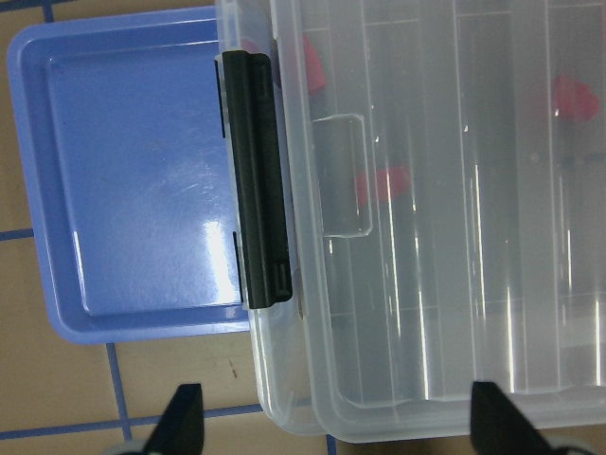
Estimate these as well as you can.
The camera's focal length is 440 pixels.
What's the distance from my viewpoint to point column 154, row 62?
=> 464 mm
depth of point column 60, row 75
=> 468 mm
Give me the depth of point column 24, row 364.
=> 509 mm
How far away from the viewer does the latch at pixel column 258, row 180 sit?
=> 306 mm
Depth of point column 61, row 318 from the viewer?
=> 472 mm
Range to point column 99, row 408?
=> 514 mm
